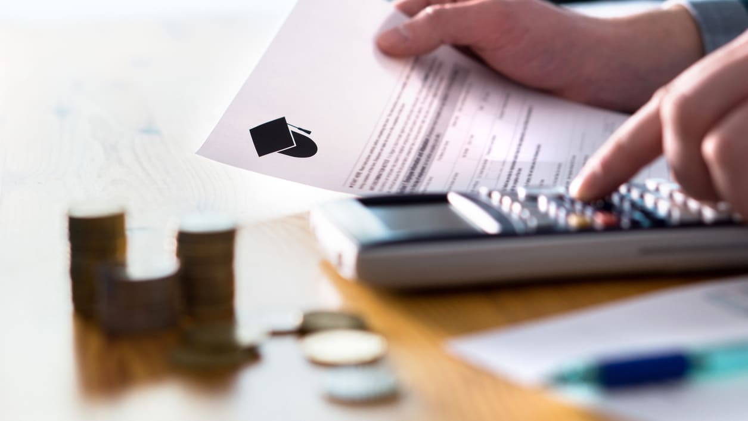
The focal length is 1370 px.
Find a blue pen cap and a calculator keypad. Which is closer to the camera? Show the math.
Blue pen cap: at (642, 370), depth ~ 39.7 cm
Calculator keypad: at (607, 210), depth ~ 54.6 cm
Compare the depths: 39.7 < 54.6
Closer to the camera: blue pen cap
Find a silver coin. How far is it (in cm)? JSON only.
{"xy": [360, 384], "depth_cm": 41.6}
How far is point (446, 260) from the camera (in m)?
0.493
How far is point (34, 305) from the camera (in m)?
0.494
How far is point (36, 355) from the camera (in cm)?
44.6
